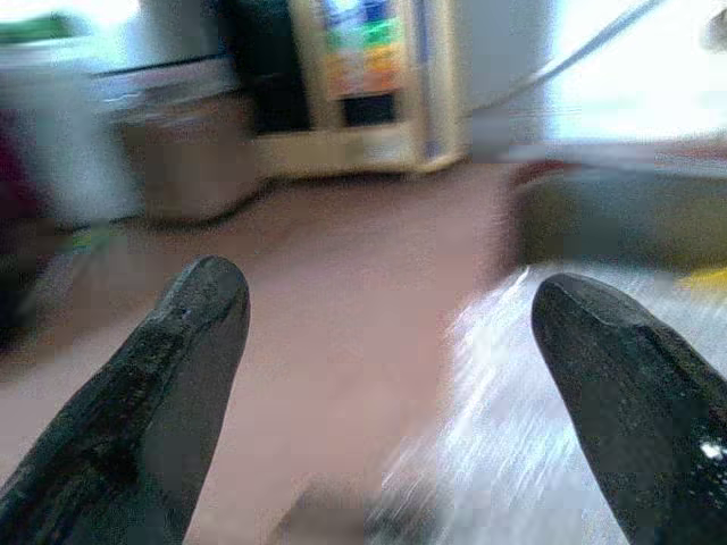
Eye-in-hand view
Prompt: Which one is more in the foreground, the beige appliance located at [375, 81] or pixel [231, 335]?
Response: Pixel [231, 335].

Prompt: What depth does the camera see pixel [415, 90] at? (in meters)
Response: ~0.416 m.

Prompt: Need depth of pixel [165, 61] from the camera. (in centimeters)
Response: ~39.6 cm.

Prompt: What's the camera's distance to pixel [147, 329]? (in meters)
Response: ~0.071 m.

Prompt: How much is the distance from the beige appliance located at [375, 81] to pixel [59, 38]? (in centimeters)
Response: ~28.2 cm.

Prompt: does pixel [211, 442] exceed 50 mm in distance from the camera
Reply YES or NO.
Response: YES.

